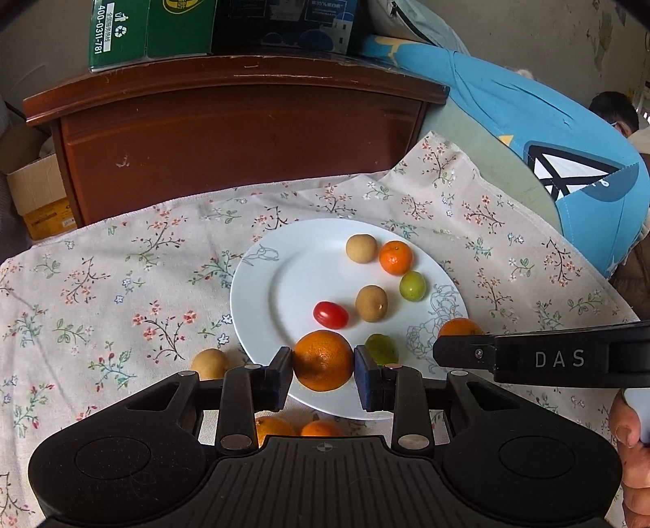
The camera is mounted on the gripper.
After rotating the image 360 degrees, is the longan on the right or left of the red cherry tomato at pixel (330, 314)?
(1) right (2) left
2
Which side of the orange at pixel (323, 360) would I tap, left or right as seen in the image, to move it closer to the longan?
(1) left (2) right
2
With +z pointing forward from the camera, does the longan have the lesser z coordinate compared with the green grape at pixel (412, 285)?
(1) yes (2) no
1
